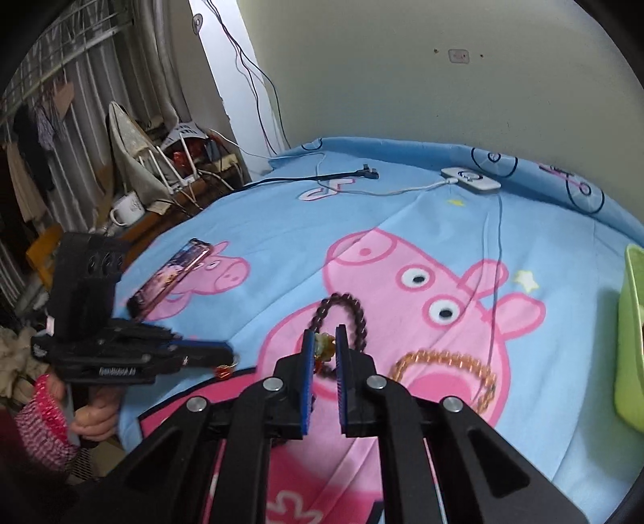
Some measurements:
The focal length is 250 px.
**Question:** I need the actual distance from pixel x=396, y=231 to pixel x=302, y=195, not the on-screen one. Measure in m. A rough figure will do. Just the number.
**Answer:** 0.20

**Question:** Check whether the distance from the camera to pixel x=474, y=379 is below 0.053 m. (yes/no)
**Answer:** no

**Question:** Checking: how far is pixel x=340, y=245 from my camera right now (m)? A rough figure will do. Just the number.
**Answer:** 0.27

